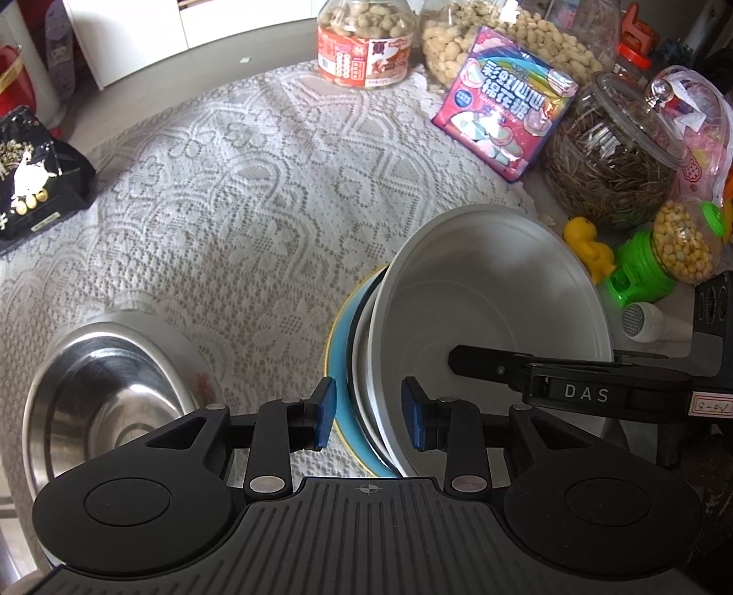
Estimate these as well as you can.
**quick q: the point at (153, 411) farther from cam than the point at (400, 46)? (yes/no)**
no

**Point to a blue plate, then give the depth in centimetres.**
(341, 330), 19 cm

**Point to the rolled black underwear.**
not in the image

